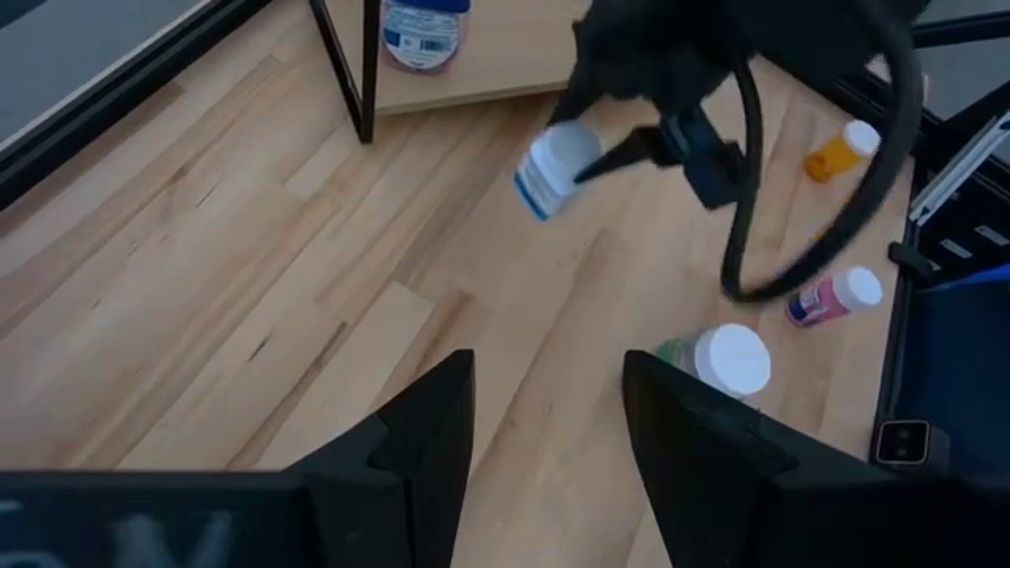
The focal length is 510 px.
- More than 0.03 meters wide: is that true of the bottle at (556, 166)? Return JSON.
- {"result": true}
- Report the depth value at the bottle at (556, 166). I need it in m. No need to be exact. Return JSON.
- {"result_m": 0.35}
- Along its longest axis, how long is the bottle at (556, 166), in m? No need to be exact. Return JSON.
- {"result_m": 0.07}
